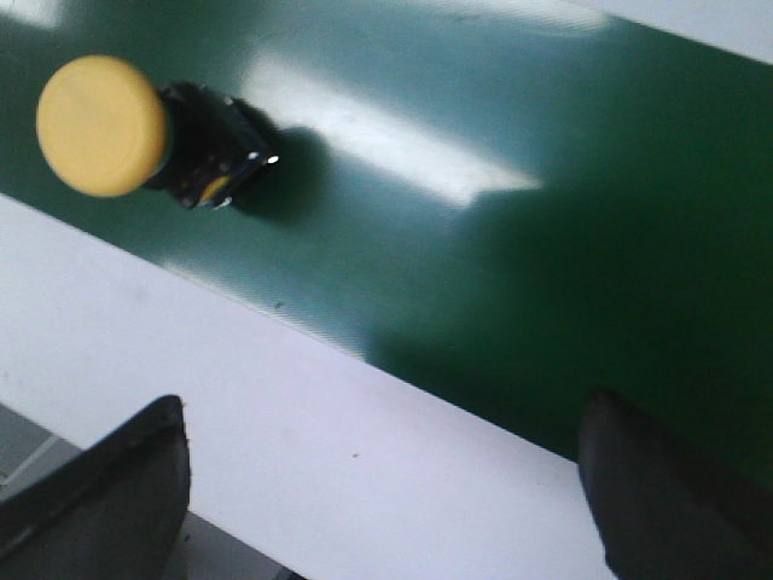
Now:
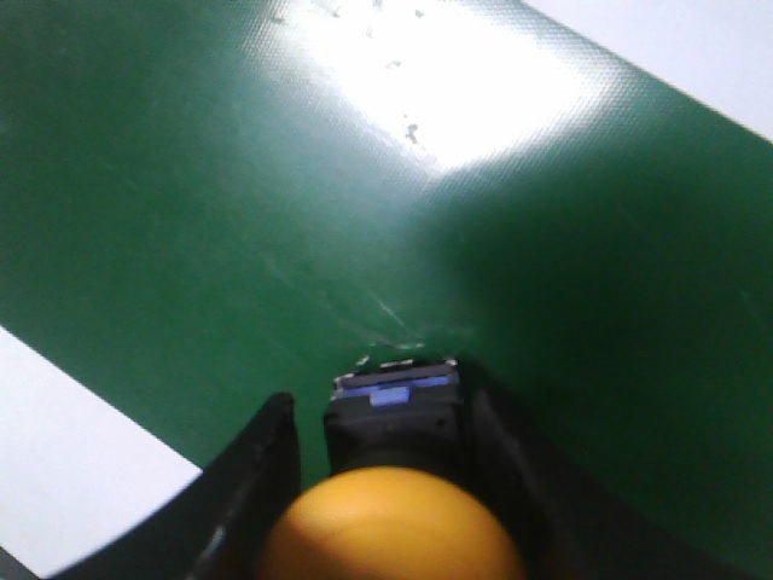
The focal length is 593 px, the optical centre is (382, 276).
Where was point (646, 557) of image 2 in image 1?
on the gripper
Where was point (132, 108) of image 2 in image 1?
[116, 45]
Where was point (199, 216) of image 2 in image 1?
hidden
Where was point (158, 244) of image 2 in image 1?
hidden
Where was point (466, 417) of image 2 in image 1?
on the gripper
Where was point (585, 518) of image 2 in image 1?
on the gripper
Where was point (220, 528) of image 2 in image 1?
on the gripper
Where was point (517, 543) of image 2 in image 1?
on the gripper
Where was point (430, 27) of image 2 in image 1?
out of view
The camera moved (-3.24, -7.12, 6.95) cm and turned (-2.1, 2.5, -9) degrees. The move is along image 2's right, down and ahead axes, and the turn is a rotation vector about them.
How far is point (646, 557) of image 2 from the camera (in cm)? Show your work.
In image 1: it moves with the camera, so can't triangulate
Depth ≈ 6.3 cm
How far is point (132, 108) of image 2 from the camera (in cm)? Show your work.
In image 1: (116, 45)
Lens distortion: small
With the camera's turn undone = (116, 45) rotated by (2.1, -2.5, 9) degrees = (123, -28)
Disparity in y = -28 − 108 = -136 px
Pixels from centre = -28 − 276 = -304 px
Depth = (focal length × move down − pixels from centre × move ahead) ÷ disparity = (593 × (-7.12) − (-304) × 6.95) ÷ (-136) = (-4222.16 − (-2112.8)) ÷ (-136) = -2109.36 ÷ (-136) = 15.5 cm
